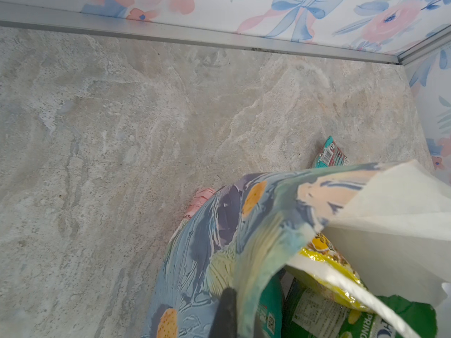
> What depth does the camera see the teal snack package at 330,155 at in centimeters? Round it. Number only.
45
